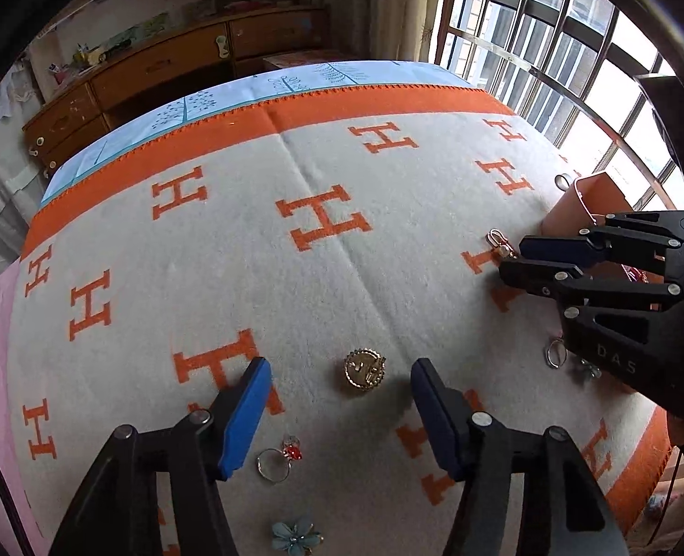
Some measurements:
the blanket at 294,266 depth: 0.15 metres
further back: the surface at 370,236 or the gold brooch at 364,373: the surface at 370,236
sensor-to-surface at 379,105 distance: 0.25 metres
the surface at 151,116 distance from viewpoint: 0.26 metres
